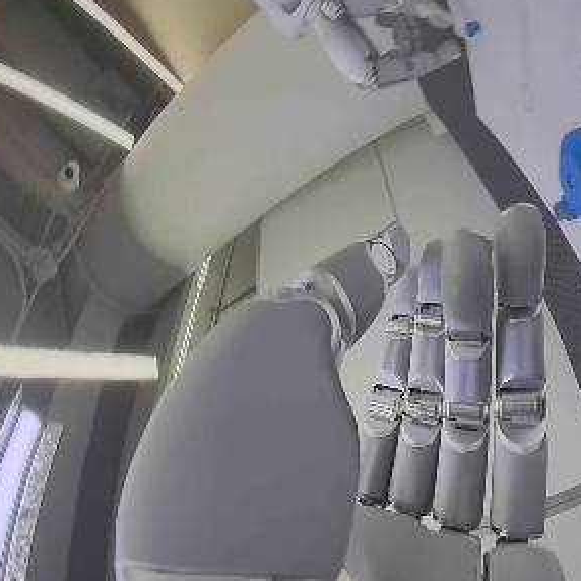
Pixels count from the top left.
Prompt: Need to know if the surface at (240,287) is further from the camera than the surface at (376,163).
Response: yep

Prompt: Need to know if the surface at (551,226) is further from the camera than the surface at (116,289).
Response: nope

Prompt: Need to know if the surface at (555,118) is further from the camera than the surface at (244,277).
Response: nope

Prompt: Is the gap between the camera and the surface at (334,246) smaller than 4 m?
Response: yep

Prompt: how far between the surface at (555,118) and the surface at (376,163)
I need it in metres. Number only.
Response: 1.6

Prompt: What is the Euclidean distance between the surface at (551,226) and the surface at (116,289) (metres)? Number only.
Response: 2.3

